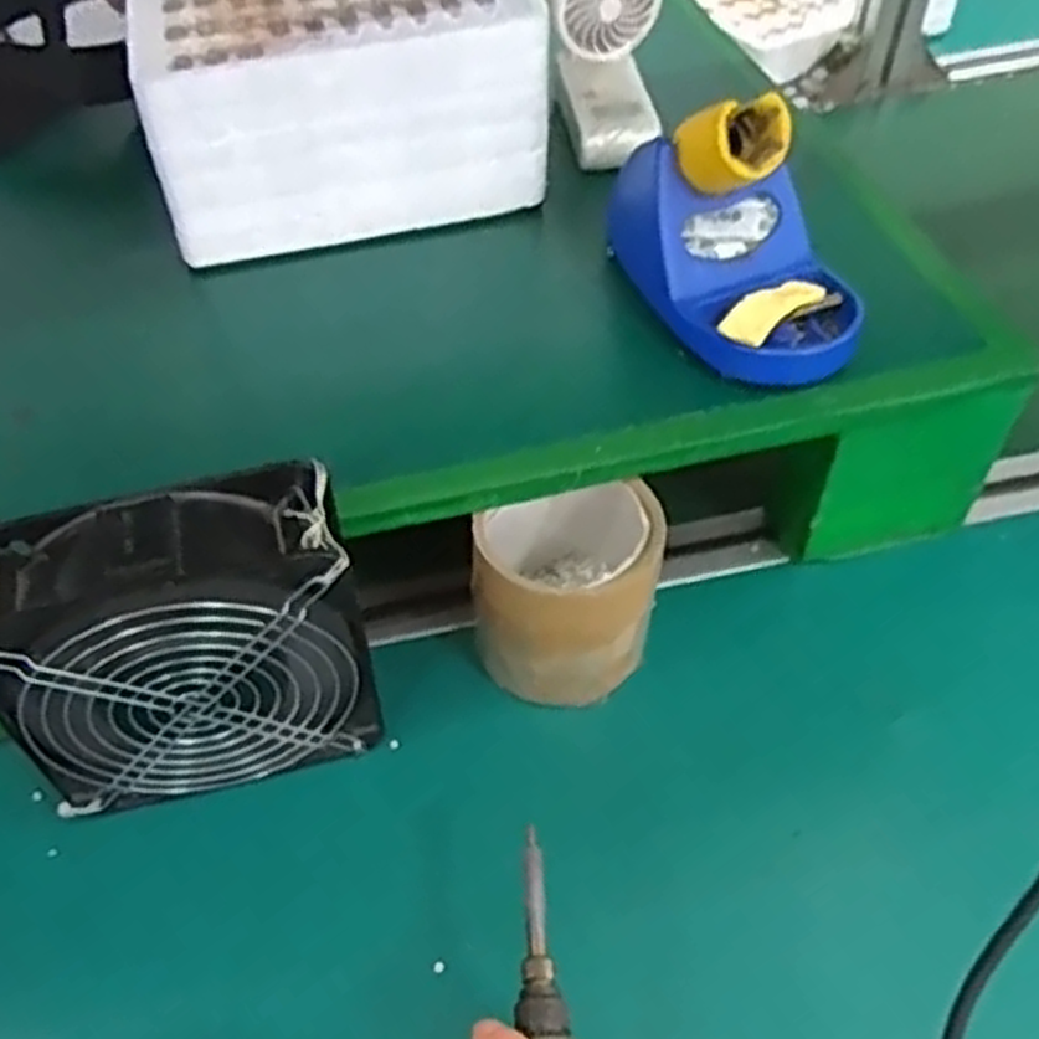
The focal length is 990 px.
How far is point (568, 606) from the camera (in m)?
0.435
